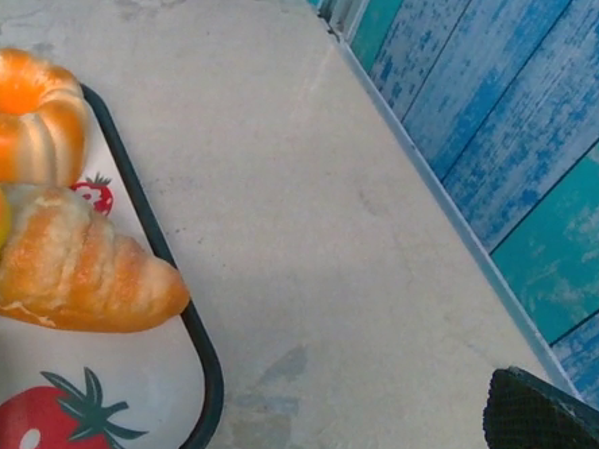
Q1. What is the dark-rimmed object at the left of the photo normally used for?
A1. carrying or serving food

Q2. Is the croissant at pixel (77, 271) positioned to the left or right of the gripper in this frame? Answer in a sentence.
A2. It's left for the croissant at pixel (77, 271).

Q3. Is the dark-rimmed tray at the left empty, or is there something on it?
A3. The tray has bread-like items on it.

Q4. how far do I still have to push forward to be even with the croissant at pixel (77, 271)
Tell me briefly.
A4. 4.6 in forward.

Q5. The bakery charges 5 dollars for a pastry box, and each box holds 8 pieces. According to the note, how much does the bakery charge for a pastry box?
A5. 5 dollars

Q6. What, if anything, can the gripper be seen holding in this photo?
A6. nothing

